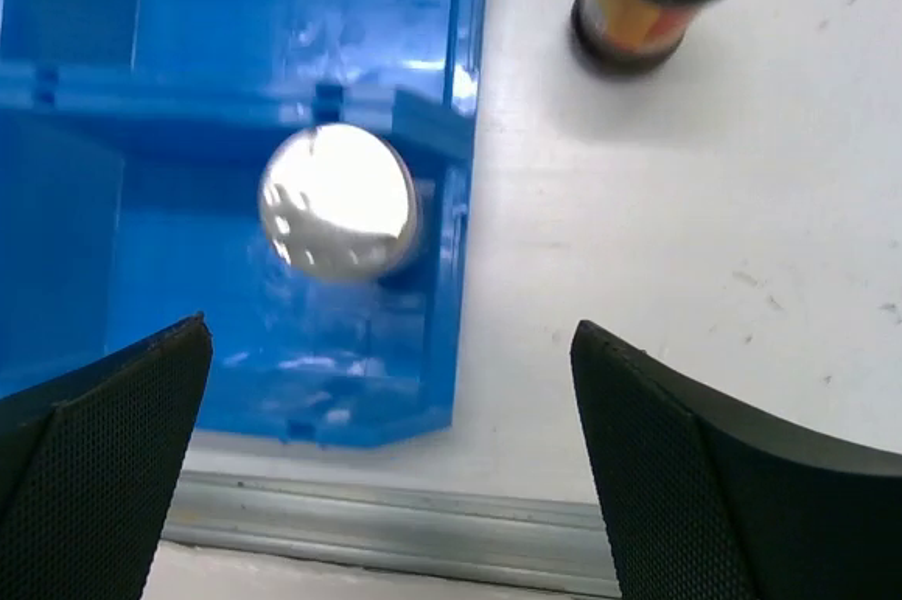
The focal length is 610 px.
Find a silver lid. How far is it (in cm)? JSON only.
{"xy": [338, 191], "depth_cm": 22.6}
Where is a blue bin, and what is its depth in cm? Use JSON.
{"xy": [171, 28], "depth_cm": 39.0}
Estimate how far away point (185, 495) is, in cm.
38.8
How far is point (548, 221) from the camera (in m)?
0.37
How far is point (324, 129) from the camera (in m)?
0.23
